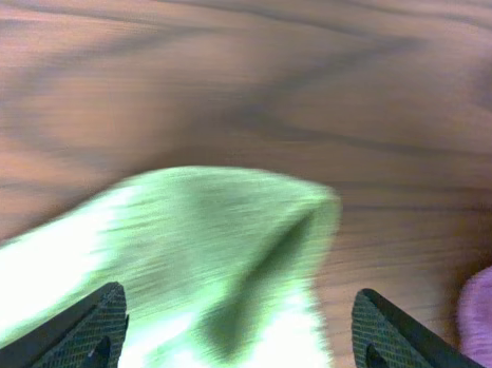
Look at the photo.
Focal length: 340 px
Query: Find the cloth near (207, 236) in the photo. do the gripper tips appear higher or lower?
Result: lower
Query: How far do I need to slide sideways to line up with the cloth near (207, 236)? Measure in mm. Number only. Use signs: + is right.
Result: -14
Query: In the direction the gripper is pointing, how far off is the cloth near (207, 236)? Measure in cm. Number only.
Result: 5.7
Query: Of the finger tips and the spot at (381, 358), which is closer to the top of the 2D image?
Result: the finger tips
